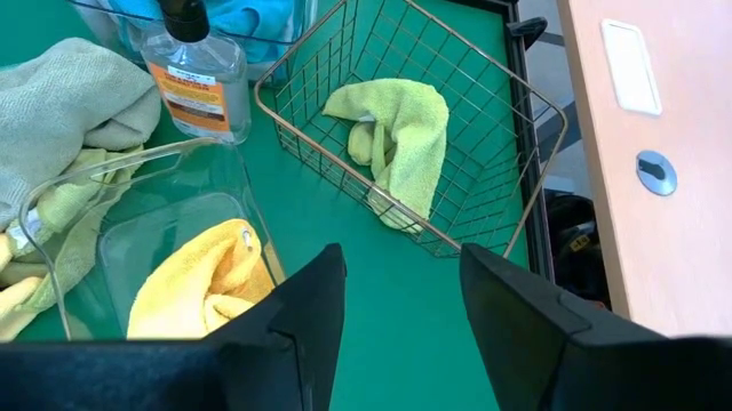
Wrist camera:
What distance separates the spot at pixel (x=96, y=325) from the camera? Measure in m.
0.354m
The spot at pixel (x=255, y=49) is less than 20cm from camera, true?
No
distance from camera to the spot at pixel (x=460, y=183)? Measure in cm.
50.8cm
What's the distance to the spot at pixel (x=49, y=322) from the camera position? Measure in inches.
13.7in
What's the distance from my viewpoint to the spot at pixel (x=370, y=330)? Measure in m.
0.416m
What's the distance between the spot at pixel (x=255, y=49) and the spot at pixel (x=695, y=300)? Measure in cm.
67.4cm
